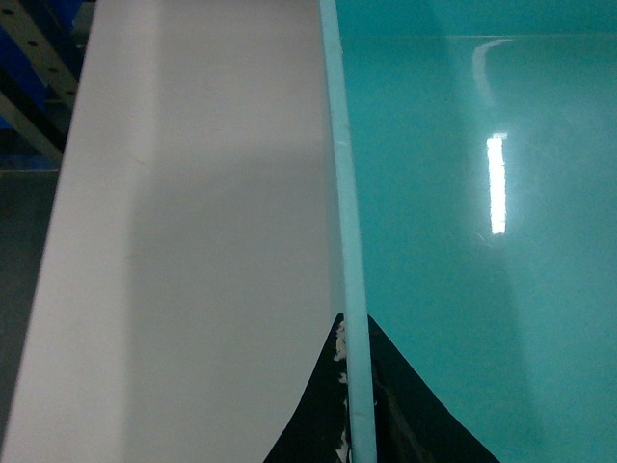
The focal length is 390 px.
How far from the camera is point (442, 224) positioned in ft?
0.576

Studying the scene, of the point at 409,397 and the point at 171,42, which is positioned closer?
the point at 409,397

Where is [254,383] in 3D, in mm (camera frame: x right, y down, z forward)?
(-35, 83, 224)

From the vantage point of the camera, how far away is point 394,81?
0.187 metres

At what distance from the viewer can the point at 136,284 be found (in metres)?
0.242

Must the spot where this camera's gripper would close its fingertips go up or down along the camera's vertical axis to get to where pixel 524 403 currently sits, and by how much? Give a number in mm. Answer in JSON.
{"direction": "down", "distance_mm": 47}

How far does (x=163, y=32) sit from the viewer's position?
12.25 inches

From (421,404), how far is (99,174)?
0.873 feet

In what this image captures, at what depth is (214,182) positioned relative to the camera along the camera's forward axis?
0.265m

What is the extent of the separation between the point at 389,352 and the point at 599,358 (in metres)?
0.146

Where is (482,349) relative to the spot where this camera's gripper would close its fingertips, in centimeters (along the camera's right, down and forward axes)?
(6.3, 2.5, 6.7)

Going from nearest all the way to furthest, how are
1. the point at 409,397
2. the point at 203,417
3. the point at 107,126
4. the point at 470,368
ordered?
the point at 409,397 → the point at 470,368 → the point at 203,417 → the point at 107,126

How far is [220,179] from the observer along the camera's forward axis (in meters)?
0.267

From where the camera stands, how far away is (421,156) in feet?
0.593

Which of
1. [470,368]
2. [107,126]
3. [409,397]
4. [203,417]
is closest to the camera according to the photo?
[409,397]

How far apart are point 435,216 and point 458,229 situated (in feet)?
0.039

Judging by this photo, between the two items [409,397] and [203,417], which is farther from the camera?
[203,417]

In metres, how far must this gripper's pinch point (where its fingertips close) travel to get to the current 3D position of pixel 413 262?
0.081

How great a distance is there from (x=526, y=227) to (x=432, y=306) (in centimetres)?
5.7

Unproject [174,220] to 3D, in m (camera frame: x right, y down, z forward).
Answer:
(-0.094, -0.013, 0.257)

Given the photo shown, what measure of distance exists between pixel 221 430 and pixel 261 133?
19.4cm

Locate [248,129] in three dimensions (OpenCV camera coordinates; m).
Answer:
(-0.049, -0.079, 0.279)

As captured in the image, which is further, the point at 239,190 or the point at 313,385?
the point at 239,190

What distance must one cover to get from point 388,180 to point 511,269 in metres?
0.067

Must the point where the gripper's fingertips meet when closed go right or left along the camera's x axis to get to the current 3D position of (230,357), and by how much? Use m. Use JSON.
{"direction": "left", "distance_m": 0.059}

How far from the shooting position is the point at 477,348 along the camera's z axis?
0.168 m

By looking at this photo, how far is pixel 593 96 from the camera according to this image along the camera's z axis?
200mm
